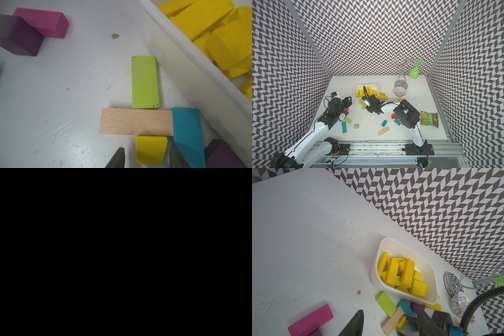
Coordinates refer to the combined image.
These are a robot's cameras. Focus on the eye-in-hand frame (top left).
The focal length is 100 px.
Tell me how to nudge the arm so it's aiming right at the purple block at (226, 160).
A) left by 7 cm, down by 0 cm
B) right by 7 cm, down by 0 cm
B
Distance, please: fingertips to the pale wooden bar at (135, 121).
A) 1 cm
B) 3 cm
B
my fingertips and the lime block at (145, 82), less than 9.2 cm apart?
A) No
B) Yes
B
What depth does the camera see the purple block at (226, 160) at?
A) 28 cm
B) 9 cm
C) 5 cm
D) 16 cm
B
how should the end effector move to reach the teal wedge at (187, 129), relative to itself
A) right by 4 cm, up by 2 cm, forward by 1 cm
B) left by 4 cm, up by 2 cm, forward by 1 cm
A
